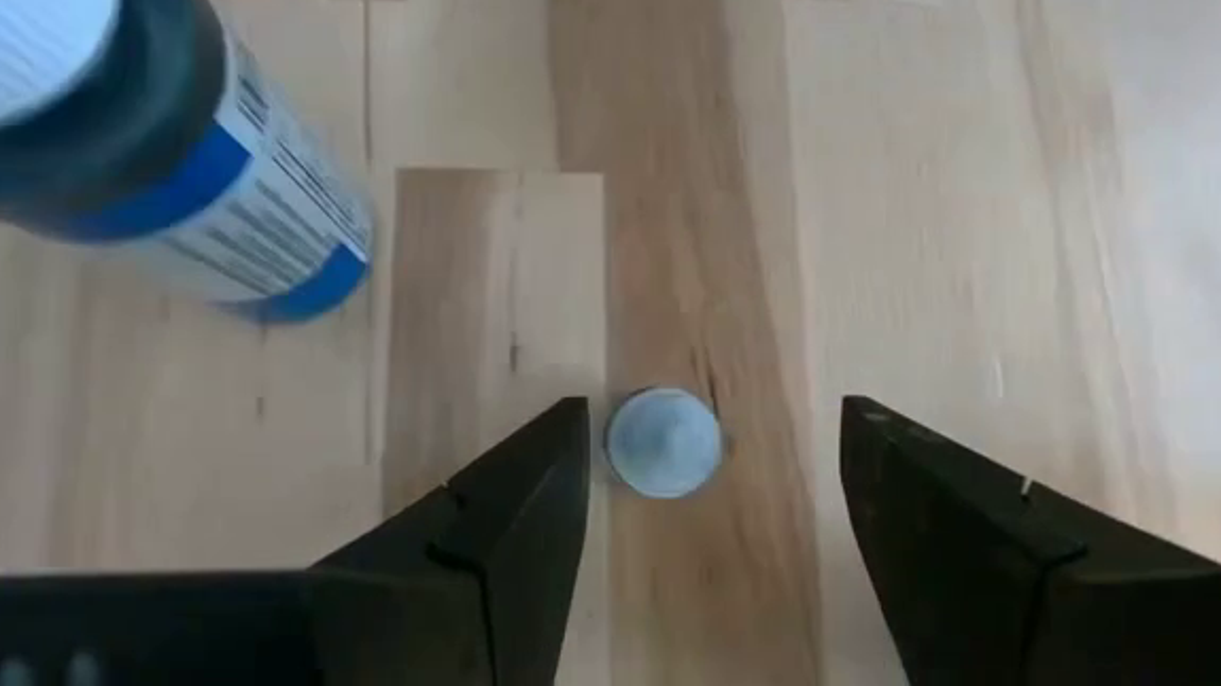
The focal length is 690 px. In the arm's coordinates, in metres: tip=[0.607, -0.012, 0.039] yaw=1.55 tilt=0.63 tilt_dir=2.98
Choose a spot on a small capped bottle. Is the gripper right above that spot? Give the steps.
Small capped bottle: at (663, 440)
Going straight down, the gripper lands at: (694, 434)
Offset right in the image ≈ -0.007 m
Offset up in the image ≈ -0.001 m
Image right, in the arm's axes = (cos(yaw), sin(yaw)) = (cos(1.55), sin(1.55)) = (0.021, 1.000)
Image up, in the arm's axes = (-sin(yaw), cos(yaw)) = (-1.000, 0.021)
Move = offset right × image right + offset up × image up = -0.007 × (0.021, 1.000) + (-0.001) × (-1.000, 0.021) = (0.001, -0.007) m
Goal = tip + move = (0.607, -0.012) + (0.001, -0.007) = (0.608, -0.019) m
Length of the move = √(0.001² + (-0.007)²) = 0.007 m
Lined up (within 0.02 m)? 0.007 < 0.02, so yes
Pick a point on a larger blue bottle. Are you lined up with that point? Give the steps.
Larger blue bottle: at (168, 134)
Going straight down, the gripper lands at: (694, 434)
Offset right in the image ≈ -0.065 m
Offset up in the image ≈ 0.024 m
Image right, in the arm's axes = (cos(yaw), sin(yaw)) = (cos(1.55), sin(1.55)) = (0.021, 1.000)
Image up, in the arm's axes = (-sin(yaw), cos(yaw)) = (-1.000, 0.021)
Move = offset right × image right + offset up × image up = -0.065 × (0.021, 1.000) + 0.024 × (-1.000, 0.021) = (-0.025, -0.064) m
Goal = tip + move = (0.607, -0.012) + (-0.025, -0.064) = (0.582, -0.076) m
Length of the move = √((-0.025)² + (-0.064)²) = 0.069 m
Lined up (within 0.02 m)? 0.069 ≥ 0.02, so no
